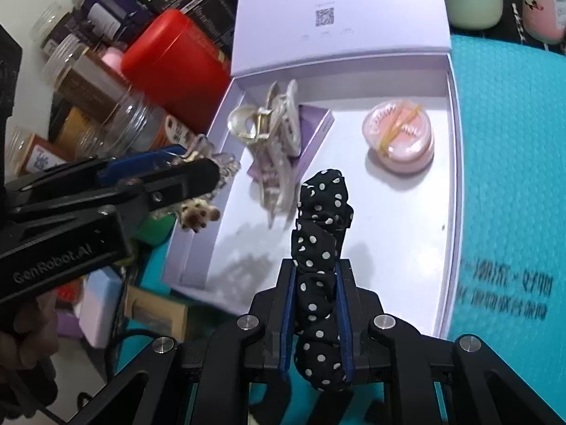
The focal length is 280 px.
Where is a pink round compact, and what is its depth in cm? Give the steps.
Position in the image: (396, 128)
Edge pixels: (384, 103), (418, 171)
Size in the image = sqrt((418 - 384)^2 + (171 - 103)^2) = 76 px
True size ≈ 6.1 cm
Distance = focal length * true size / size in the image = 280 * 6.1 / 76 = 22.5 cm
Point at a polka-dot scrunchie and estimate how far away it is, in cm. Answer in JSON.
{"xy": [325, 213], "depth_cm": 12.2}
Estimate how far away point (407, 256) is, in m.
0.201
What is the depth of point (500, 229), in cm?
18.1
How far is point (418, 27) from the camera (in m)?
0.197
